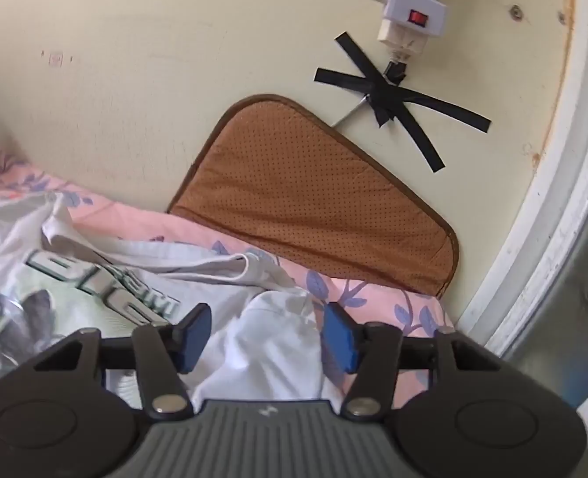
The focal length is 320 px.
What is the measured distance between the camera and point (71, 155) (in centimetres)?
42.6

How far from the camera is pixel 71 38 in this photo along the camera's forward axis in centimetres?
34.1

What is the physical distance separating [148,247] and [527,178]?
1.637ft

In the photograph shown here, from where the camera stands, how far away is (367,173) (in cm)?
38.3

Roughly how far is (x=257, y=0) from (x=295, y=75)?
110 millimetres

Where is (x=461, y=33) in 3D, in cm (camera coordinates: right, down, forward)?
(21.4, -24.9, 30.6)

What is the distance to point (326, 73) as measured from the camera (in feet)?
1.146

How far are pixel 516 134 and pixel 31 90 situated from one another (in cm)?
75.6

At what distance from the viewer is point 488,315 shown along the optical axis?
0.420 meters

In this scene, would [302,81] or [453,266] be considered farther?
[453,266]

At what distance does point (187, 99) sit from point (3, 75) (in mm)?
417

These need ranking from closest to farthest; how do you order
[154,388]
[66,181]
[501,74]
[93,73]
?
[154,388]
[501,74]
[93,73]
[66,181]

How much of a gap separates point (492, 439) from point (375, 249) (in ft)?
1.255

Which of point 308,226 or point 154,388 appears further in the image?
point 308,226

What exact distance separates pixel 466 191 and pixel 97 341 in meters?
0.437

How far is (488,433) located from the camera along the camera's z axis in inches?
1.74

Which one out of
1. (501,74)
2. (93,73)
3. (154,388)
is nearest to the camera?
(154,388)

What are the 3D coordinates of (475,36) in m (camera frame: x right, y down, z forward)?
(0.235, -0.249, 0.304)

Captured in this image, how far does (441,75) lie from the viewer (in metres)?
0.334

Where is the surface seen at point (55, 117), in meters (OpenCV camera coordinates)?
(-0.384, -0.199, 0.399)

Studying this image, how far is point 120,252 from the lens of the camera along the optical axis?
32.2 cm

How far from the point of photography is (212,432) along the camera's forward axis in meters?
0.048
